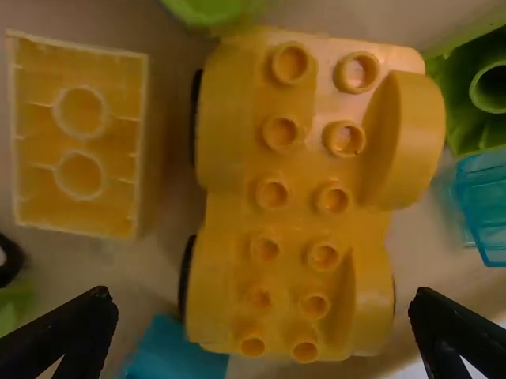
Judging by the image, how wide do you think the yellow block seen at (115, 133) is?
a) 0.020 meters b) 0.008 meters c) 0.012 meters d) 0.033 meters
d
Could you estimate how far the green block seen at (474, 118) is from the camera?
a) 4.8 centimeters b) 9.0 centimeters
b
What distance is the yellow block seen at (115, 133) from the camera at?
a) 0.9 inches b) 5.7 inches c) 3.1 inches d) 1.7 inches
c
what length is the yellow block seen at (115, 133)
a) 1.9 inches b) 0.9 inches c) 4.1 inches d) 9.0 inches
a
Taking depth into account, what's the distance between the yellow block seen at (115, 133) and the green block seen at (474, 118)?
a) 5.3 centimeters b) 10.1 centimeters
b
